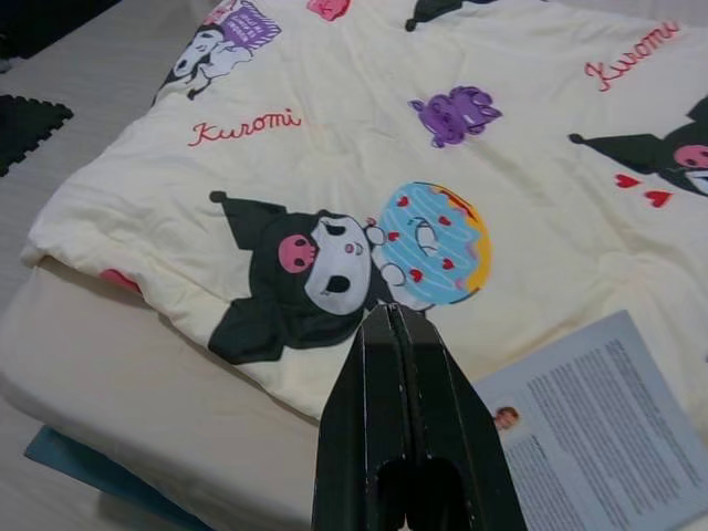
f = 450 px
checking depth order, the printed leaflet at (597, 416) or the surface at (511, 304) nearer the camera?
printed leaflet at (597, 416)
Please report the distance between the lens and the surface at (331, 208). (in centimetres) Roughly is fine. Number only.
47
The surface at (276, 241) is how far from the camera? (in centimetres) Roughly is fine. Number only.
44
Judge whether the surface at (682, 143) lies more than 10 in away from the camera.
yes
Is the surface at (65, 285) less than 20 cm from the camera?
no
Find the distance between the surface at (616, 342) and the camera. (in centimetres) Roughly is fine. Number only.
32
